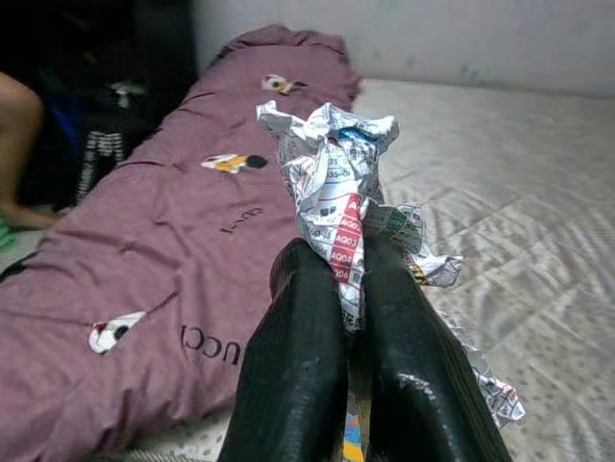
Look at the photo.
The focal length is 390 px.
**Let me know the depth of the point at (90, 146). (Unit: millimeters) Roughly is fine.**
1187

**1700 millimeters — is the point at (596, 204) closer than that to the camera? Answer yes or no.**
yes

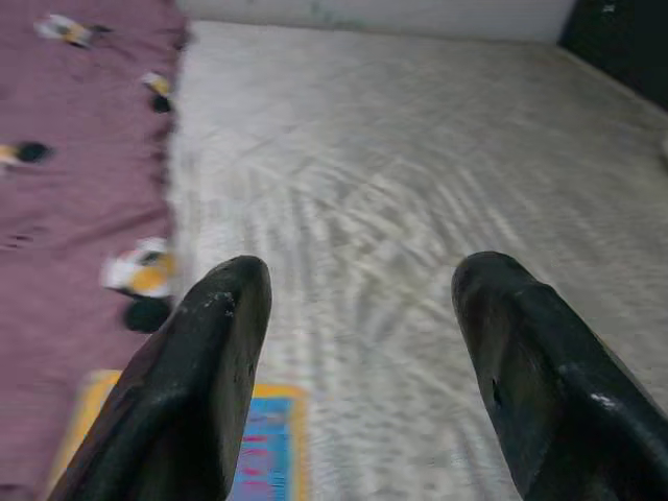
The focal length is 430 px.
**Let me know the depth of the point at (358, 473). (Unit: millimeters) Roughly is fine.**
375

**47 millimeters — is the point at (208, 329) closer than that to the camera? Answer yes or no.**
no

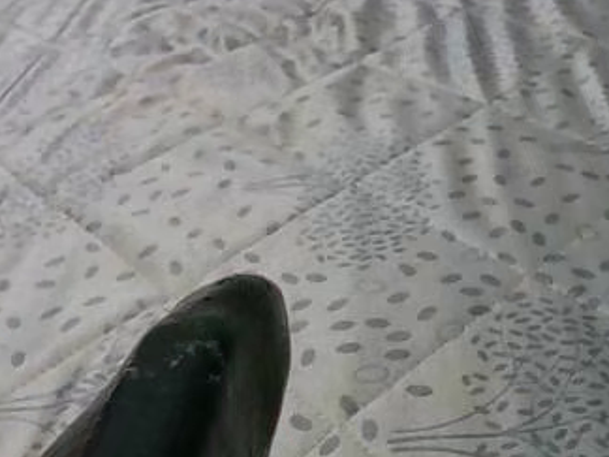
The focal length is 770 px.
**Let me know the depth of the point at (288, 247). (Unit: millimeters) Roughly is fine.**
328

**40 millimeters — is the point at (265, 418) closer than that to the camera? Answer yes or no.**
no

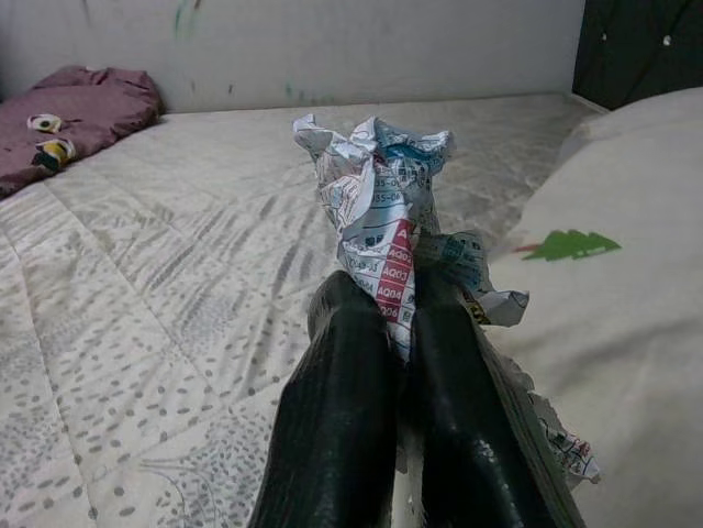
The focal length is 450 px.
**Let me know the depth of the point at (88, 268). (Unit: millimeters) Roughly is fine.**
556

**59 millimeters — is the point at (416, 289) closer than that to the camera? Answer yes or no.**
no

